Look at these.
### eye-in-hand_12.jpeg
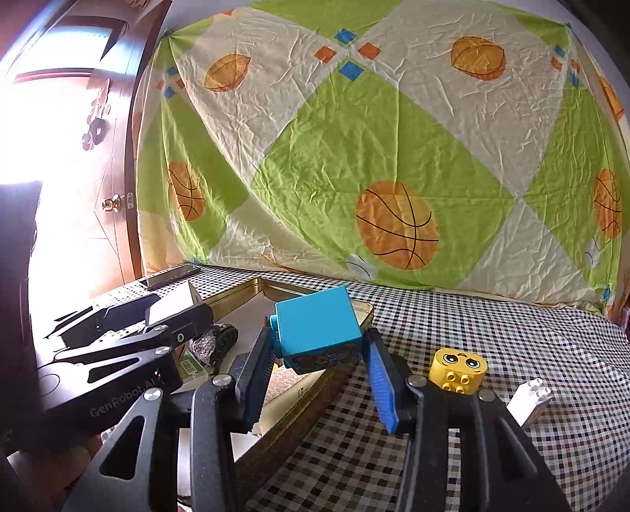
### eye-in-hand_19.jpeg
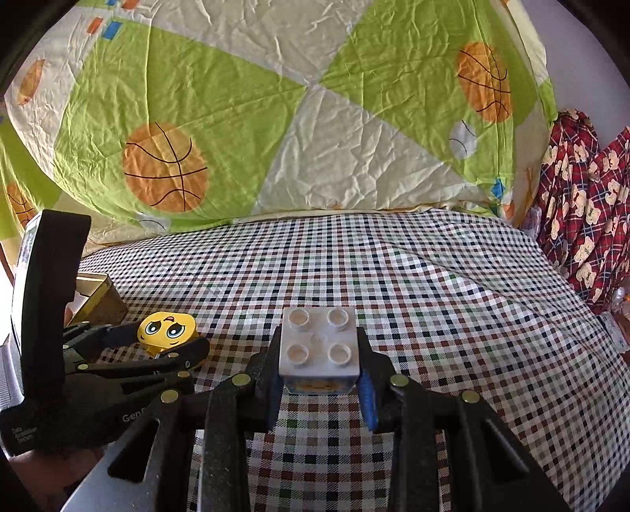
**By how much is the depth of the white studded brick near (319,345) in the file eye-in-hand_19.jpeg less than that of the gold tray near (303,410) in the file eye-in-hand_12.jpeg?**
6.1 centimetres

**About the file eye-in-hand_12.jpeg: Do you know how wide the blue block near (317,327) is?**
Approximately 3.7 centimetres

